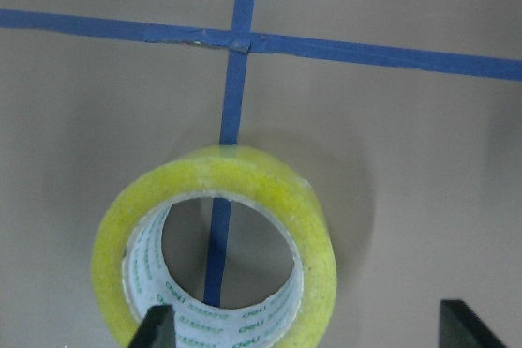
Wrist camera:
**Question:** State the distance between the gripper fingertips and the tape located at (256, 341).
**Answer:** 6.1 centimetres

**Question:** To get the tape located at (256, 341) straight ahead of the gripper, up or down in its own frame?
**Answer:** down

